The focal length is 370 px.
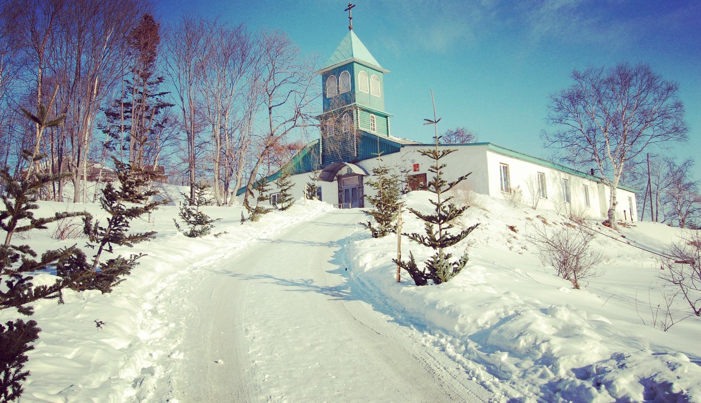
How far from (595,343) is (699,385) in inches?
39.0

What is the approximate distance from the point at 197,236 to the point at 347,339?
953 cm

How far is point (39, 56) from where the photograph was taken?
60.4 ft

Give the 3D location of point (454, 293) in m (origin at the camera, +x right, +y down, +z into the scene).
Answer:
(1.79, 1.58, 6.29)

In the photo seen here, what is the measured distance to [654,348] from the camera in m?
4.55

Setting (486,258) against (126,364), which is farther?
(486,258)

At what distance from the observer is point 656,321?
23.3 ft

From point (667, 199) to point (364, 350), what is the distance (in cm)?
5948

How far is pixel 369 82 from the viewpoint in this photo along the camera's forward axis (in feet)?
102

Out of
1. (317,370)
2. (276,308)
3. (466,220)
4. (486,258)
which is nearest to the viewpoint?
(317,370)

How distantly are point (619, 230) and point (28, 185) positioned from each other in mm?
31310

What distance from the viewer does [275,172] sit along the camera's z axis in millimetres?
34719

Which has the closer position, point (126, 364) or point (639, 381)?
point (639, 381)

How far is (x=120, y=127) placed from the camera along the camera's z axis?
2881 cm

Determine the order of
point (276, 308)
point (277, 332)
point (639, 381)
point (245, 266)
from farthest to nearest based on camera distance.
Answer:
point (245, 266) → point (276, 308) → point (277, 332) → point (639, 381)

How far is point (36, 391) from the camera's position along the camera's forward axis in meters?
3.23

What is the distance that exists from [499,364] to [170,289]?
21.4 feet

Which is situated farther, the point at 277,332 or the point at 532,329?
the point at 277,332

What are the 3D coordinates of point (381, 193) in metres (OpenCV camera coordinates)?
(1.19, -0.30, 14.23)

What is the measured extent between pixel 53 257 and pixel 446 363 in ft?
14.4

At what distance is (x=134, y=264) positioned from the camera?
690 centimetres

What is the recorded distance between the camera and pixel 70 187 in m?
31.5

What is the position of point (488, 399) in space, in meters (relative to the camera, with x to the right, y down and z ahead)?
(1.33, 1.90, 3.52)
